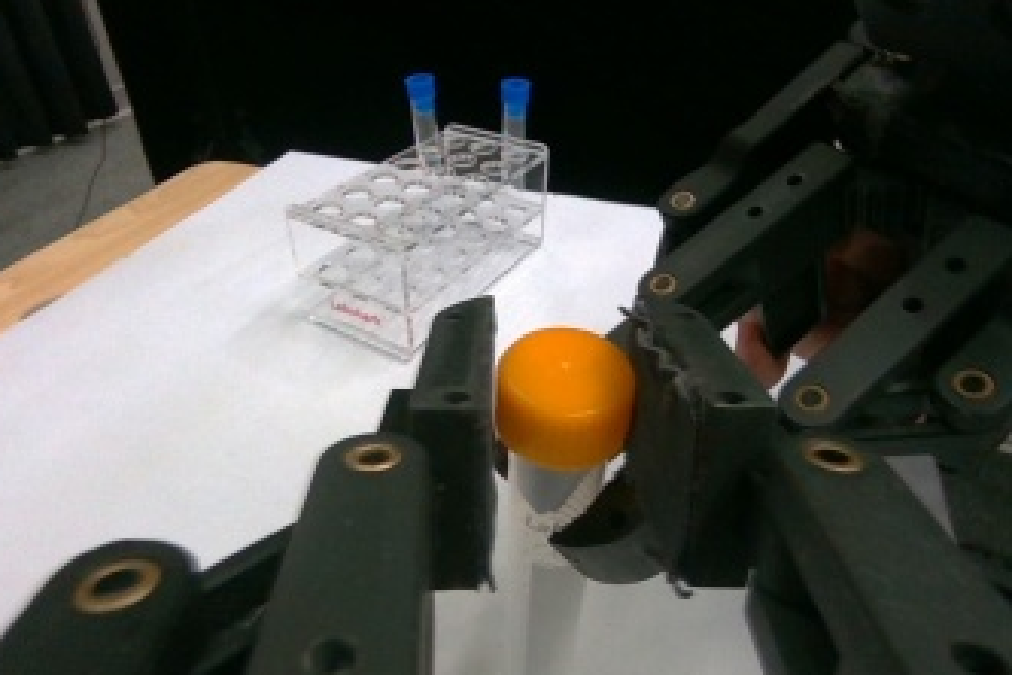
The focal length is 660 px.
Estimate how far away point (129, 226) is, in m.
0.528
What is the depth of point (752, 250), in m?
0.132
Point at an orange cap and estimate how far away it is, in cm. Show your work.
Pixel: (563, 396)
Edges: (565, 329), (565, 469)
Span in pixels = 469 - 329 = 140 px
Actual span ~ 2.0 cm
Depth = focal length * actual span / span in pixels = 660 * 2.0 / 140 = 9.4 cm
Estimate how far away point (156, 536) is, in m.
0.273
